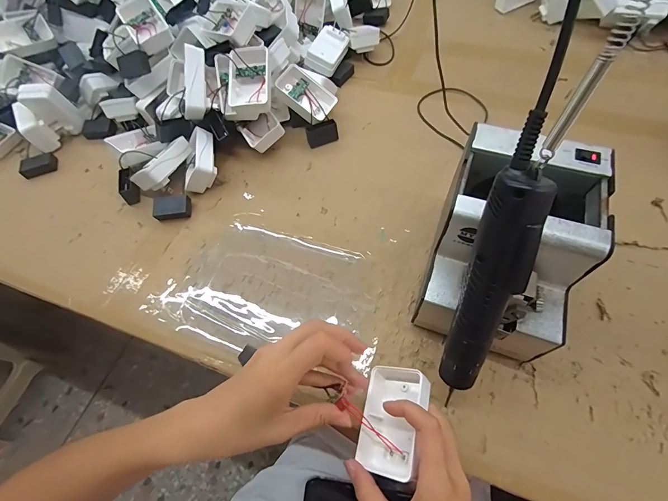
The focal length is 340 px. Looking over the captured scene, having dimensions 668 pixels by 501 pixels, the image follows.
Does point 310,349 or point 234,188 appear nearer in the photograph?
point 310,349

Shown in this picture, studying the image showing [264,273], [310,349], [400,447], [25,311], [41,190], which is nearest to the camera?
[310,349]

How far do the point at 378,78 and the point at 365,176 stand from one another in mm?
241

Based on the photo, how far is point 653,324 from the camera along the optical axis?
1.208 ft

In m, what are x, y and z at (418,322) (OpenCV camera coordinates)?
(0.095, 0.080, 0.375)

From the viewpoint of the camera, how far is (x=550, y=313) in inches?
11.91

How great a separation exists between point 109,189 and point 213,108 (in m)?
0.202

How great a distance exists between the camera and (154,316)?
41.0 cm

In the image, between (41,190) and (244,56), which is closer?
(244,56)

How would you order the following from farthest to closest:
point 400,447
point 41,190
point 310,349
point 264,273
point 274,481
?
point 41,190
point 274,481
point 264,273
point 400,447
point 310,349

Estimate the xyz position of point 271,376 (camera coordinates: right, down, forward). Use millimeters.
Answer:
(-46, 93, 248)

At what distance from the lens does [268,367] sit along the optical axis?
251mm

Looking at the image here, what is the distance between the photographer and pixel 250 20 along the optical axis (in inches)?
19.53

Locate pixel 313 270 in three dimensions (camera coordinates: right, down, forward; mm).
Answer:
(-26, 26, 428)

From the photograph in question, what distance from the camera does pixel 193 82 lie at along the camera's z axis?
18.17 inches

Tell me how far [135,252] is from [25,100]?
32.5 cm

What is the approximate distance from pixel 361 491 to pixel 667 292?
40.6 centimetres

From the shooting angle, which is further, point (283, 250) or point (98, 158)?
point (98, 158)

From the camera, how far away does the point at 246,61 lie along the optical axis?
485 millimetres

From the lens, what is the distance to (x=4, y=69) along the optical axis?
1.813 ft

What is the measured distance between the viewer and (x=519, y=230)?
8.84 inches

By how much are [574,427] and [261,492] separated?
0.402 meters

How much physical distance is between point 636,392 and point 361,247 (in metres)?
0.322
